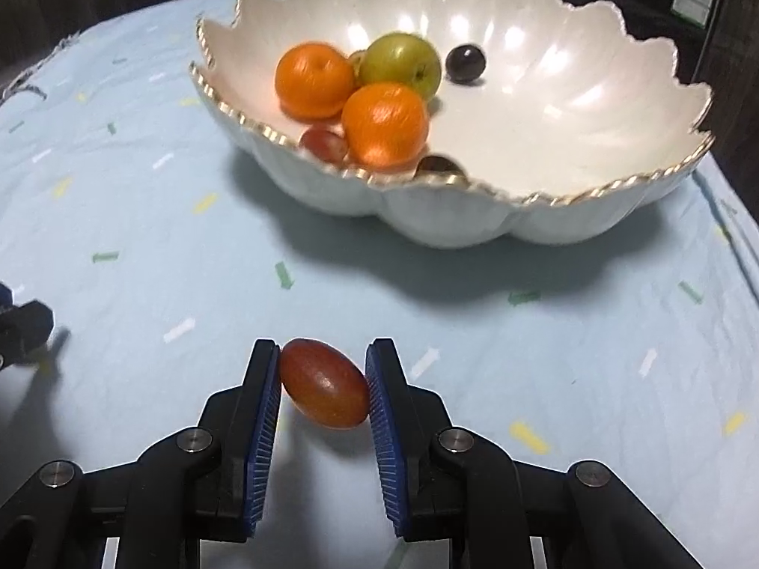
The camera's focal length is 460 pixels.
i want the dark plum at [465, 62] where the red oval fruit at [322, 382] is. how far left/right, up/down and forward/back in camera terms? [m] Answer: left by 0.094 m; down by 0.147 m; back by 0.171 m
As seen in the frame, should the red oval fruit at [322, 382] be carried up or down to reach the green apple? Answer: up
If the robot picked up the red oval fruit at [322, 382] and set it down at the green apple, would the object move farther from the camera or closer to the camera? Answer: farther
